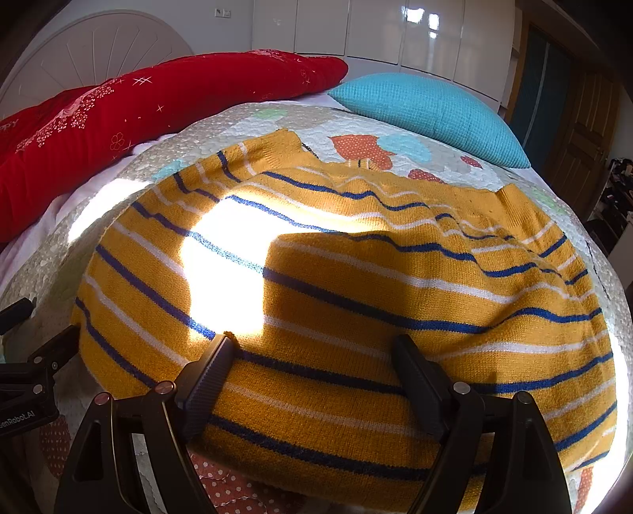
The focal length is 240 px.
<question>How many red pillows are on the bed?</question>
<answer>One red pillow</answer>
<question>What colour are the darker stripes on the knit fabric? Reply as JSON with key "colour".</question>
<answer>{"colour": "blue"}</answer>
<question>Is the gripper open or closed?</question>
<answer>The gripper is open.</answer>
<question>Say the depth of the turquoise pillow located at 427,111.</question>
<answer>34.9 centimetres, roughly.</answer>
